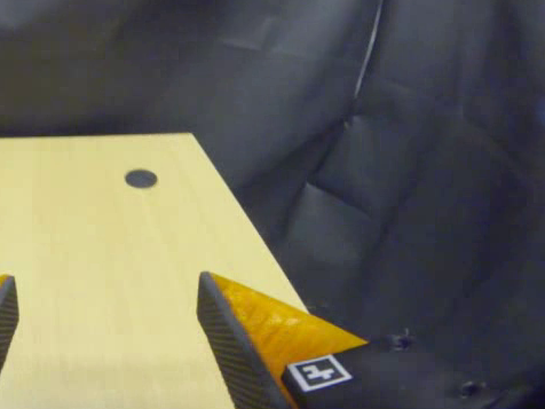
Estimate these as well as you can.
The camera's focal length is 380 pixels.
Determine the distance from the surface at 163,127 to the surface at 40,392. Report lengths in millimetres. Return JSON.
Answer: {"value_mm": 620}
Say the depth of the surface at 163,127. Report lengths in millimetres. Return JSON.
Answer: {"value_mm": 739}
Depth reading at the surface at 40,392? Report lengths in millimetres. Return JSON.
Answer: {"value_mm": 284}
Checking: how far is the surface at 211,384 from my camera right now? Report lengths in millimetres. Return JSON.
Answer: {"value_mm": 378}
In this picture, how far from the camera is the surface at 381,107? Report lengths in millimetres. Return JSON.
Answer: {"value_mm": 881}
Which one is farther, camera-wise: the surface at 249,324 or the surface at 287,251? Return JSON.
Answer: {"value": "surface at 287,251"}
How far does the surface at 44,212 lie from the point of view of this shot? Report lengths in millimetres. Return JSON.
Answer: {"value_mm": 468}
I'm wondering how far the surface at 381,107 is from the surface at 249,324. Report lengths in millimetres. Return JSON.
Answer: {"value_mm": 864}
